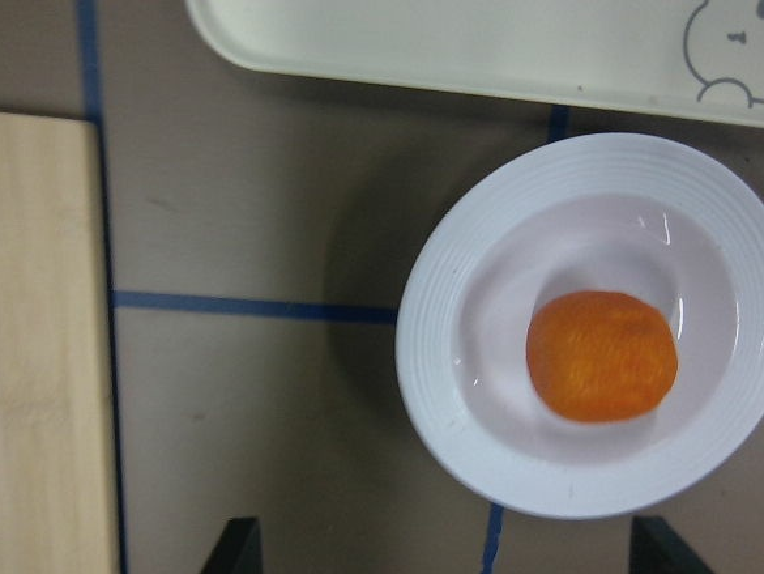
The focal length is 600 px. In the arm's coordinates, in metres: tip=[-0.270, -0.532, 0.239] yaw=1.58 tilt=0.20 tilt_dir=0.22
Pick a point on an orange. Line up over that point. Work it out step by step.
Orange: at (600, 347)
Where the gripper would land: (401, 326)
Error right in the image ≈ 0.098 m
Error up in the image ≈ -0.002 m
Image right, in the arm's axes = (cos(yaw), sin(yaw)) = (cos(1.58), sin(1.58)) = (-0.009, 1.000)
Image up, in the arm's axes = (-sin(yaw), cos(yaw)) = (-1.000, -0.009)
Move = error right × image right + error up × image up = 0.098 × (-0.009, 1.000) + (-0.002) × (-1.000, -0.009) = (0.001, 0.098) m
New position = tip + move = (-0.270, -0.532) + (0.001, 0.098) = (-0.269, -0.434) m
Distance to move = √(0.001² + 0.098²) = 0.098 m
Lined up before the move (within 0.02 m)? 0.098 ≥ 0.02, so no
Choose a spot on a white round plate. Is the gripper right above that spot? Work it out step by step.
White round plate: at (640, 216)
Where the gripper would land: (401, 326)
Error right in the image ≈ 0.128 m
Error up in the image ≈ 0.058 m
Image right, in the arm's axes = (cos(yaw), sin(yaw)) = (cos(1.58), sin(1.58)) = (-0.009, 1.000)
Image up, in the arm's axes = (-sin(yaw), cos(yaw)) = (-1.000, -0.009)
Move = error right × image right + error up × image up = 0.128 × (-0.009, 1.000) + 0.058 × (-1.000, -0.009) = (-0.059, 0.127) m
New position = tip + move = (-0.270, -0.532) + (-0.059, 0.127) = (-0.329, -0.405) m
Distance to move = √((-0.059)² + 0.127²) = 0.140 m
Lined up (within 0.02 m)? 0.140 ≥ 0.02, so no
